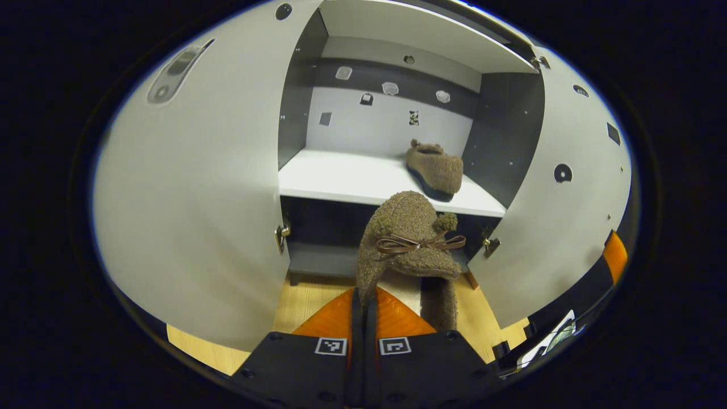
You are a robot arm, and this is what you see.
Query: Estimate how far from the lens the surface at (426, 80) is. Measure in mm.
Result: The surface at (426, 80) sits about 494 mm away.
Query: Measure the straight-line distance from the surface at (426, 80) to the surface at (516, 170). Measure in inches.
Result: It's about 19.0 in.
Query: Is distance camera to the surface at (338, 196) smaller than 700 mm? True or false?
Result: true
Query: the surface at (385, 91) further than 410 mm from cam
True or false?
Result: true
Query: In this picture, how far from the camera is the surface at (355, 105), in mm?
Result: Its depth is about 549 mm.
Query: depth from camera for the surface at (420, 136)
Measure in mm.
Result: Close to 636 mm.
